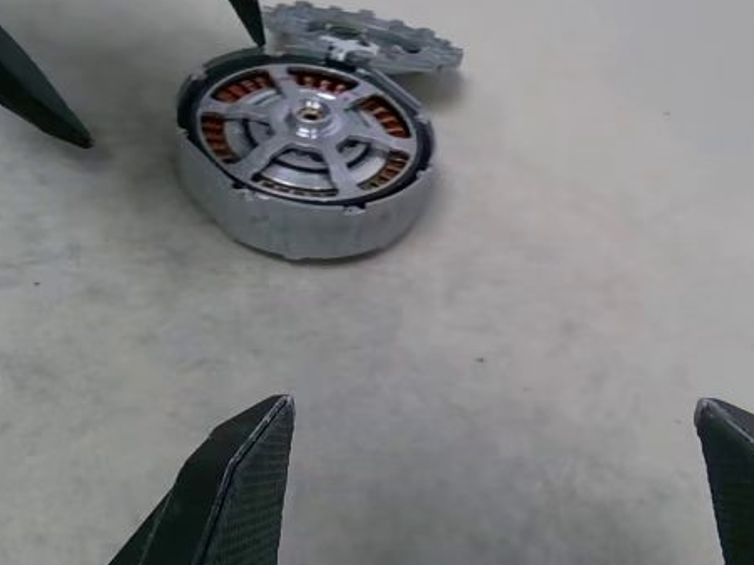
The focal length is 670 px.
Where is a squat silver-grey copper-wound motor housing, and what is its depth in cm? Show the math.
Position in the image: (305, 157)
Edge pixels: (180, 171), (433, 134)
Size in the image = sqrt((433 - 180)**2 + (171 - 134)**2) = 256 px
Physical size ~ 8.9 cm
Distance = focal length * physical size / size in the image = 670 * 8.9 / 256 = 23.3 cm
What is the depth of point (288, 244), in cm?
21.2
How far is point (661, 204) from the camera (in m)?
0.288
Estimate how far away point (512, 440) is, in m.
0.191
